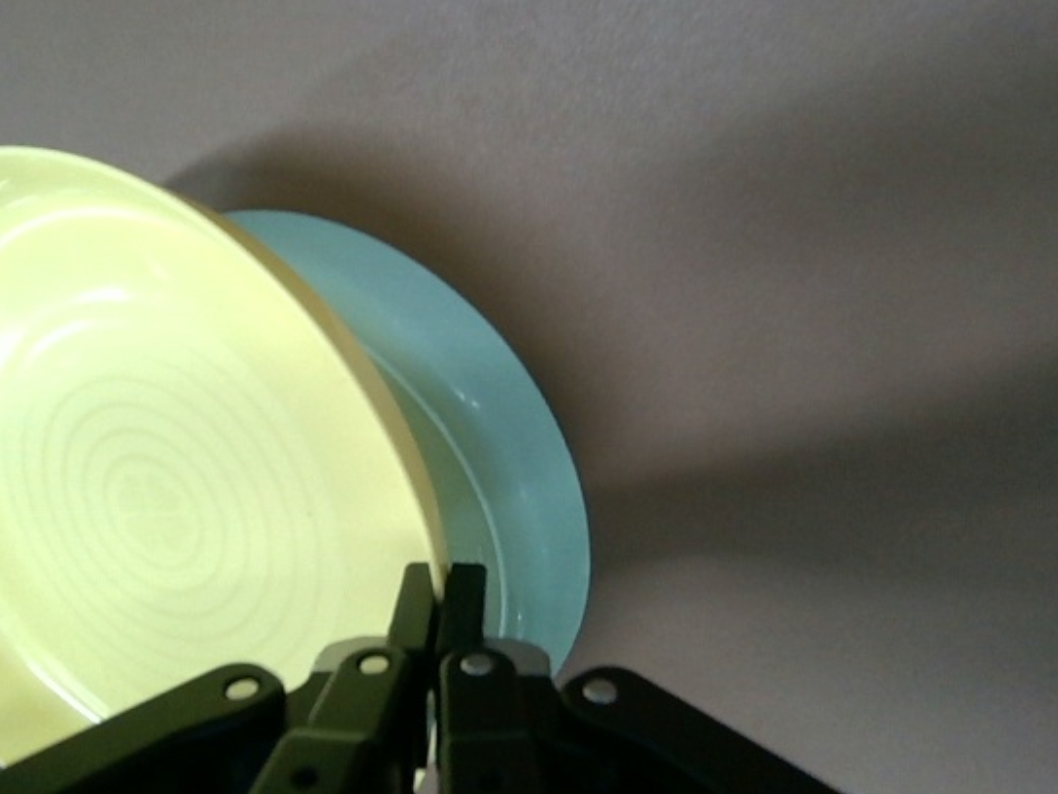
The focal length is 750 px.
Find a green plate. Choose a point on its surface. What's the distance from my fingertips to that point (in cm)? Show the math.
Where the fingertips would meet: pixel (450, 612), depth ≈ 16.4 cm
Green plate: pixel (484, 431), depth ≈ 19.5 cm
Forward = object depth − fingertip depth = 19.5 − 16.4 = 3.1 cm
Right of the fingertips ≈ 0.7 cm
Down from the fingertips ≈ -3.6 cm
Distance = √(forward² + right² + down²) = √(3.1² + 0.7² + (-3.6)²) = 4.8 cm
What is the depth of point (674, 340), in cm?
17.2
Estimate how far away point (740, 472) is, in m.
0.176
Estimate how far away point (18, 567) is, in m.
0.211
